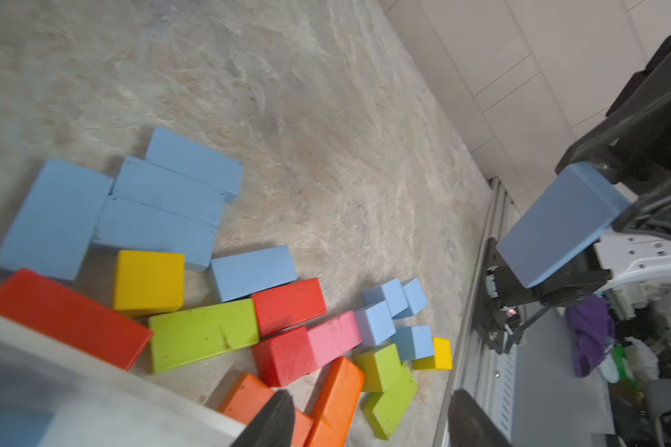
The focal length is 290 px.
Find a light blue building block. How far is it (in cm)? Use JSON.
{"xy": [175, 152], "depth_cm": 20.0}
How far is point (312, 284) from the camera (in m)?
0.239
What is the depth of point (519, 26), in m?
0.531
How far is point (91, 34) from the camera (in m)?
0.200
